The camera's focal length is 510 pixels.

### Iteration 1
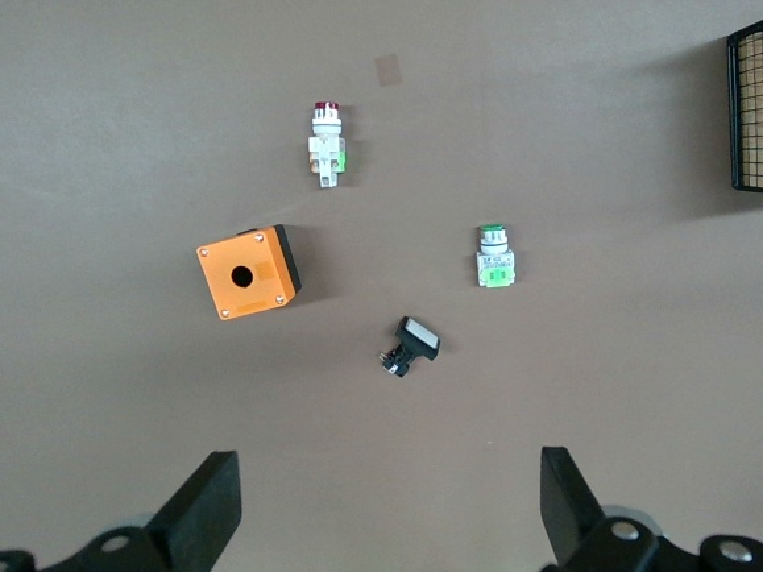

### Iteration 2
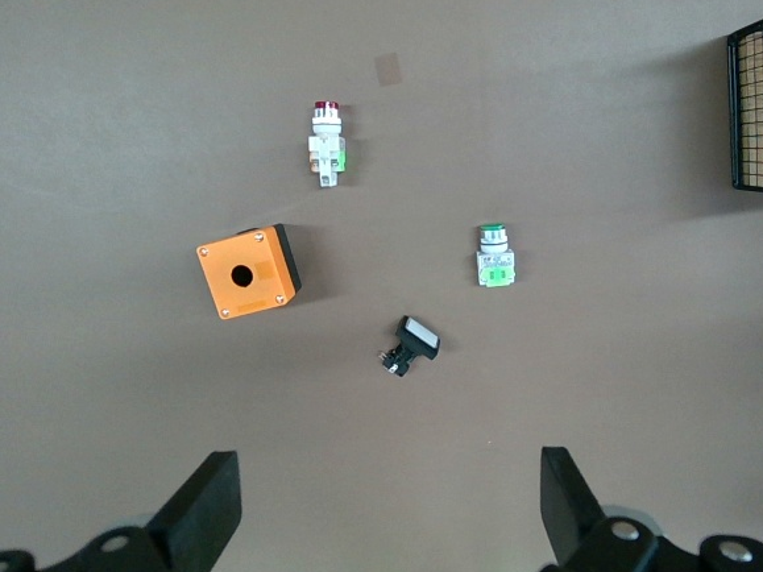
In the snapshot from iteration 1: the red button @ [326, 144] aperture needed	3.8cm
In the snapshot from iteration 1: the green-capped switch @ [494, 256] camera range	53.4cm
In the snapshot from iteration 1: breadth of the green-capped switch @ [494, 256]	4.0cm
